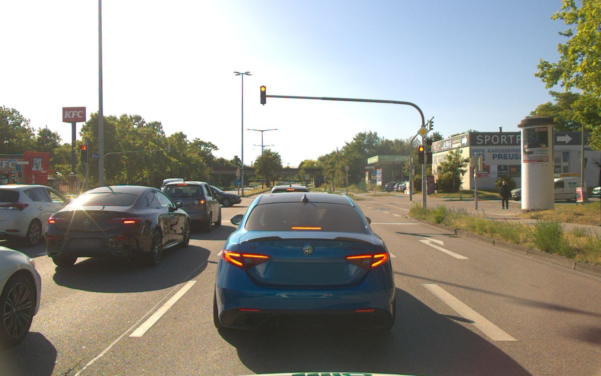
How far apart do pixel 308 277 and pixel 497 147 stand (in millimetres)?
55505

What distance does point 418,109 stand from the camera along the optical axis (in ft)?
81.4

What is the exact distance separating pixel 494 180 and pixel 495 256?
47141 mm

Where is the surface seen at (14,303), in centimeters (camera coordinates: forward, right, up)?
(470, -271, -105)

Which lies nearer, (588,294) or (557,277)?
(588,294)

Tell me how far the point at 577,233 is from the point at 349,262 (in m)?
10.7

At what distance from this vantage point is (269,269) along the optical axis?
4575mm

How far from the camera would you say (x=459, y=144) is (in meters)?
58.8

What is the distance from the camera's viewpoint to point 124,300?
6.67m

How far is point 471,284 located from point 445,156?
48253mm

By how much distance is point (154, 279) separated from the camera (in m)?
8.12

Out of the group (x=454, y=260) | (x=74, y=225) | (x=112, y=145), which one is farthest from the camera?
(x=112, y=145)

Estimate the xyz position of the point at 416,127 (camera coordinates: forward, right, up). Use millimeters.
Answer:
(24858, 5451, 2672)

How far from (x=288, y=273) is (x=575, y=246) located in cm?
838

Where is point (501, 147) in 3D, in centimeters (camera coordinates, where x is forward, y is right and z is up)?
(5570, 2157, 394)

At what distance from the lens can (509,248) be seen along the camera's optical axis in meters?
12.9

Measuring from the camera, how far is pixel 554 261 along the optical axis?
35.4ft

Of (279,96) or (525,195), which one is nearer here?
(525,195)

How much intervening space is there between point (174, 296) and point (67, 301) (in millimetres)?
1365

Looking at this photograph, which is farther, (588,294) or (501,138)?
(501,138)

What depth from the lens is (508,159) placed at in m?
55.7

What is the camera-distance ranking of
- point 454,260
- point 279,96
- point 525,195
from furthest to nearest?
point 279,96 → point 525,195 → point 454,260

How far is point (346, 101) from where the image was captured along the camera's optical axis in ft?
81.7
